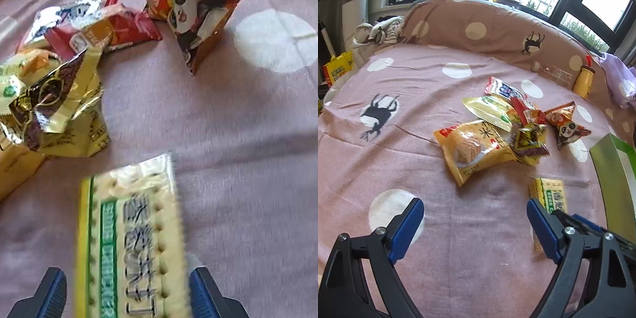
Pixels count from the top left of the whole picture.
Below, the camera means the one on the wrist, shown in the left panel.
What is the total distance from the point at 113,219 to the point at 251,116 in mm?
98

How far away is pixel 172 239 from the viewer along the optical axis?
125mm

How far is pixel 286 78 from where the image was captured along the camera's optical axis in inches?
6.73

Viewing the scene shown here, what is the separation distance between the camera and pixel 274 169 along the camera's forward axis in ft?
0.480

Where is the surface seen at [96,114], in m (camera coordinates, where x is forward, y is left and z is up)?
(0.170, 0.037, 0.027)

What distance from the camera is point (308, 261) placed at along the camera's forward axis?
0.120 m

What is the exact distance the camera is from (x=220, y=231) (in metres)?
0.139

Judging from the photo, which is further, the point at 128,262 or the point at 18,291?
the point at 18,291

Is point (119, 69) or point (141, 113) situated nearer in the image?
point (141, 113)

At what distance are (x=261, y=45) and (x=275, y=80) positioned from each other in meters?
0.036

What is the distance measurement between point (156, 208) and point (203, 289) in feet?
0.163

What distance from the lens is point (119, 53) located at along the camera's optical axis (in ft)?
0.731

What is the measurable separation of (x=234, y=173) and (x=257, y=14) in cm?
14.3

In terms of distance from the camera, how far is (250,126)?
0.162m

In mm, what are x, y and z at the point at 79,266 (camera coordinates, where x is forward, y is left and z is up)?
(123, 36, -50)

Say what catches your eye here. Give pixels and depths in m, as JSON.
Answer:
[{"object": "gold wrapper", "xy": [47, 94], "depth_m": 0.159}, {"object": "panda pack", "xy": [196, 1], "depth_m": 0.161}, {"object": "soda cracker pack", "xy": [131, 268], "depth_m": 0.120}, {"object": "red pack", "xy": [112, 31], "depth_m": 0.212}]

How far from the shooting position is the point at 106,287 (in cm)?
11.5

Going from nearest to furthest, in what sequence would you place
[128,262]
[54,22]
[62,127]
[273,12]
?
[128,262] → [62,127] → [273,12] → [54,22]
